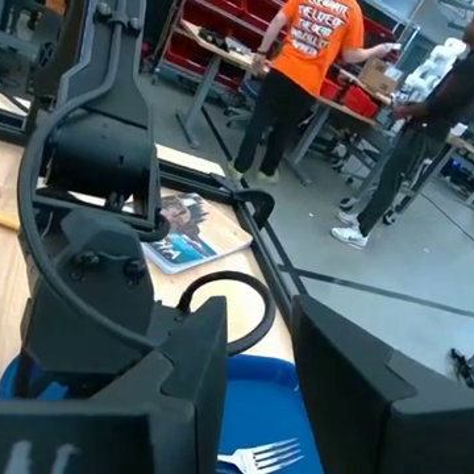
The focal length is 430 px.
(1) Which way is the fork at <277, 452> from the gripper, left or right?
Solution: right
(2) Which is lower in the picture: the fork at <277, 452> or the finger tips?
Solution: the fork at <277, 452>
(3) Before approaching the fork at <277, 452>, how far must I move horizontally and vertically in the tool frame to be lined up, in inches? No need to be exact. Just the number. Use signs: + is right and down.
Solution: (2, 12)
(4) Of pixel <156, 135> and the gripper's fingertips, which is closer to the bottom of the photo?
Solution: the gripper's fingertips
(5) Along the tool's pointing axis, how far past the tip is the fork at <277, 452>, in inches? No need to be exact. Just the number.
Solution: 9
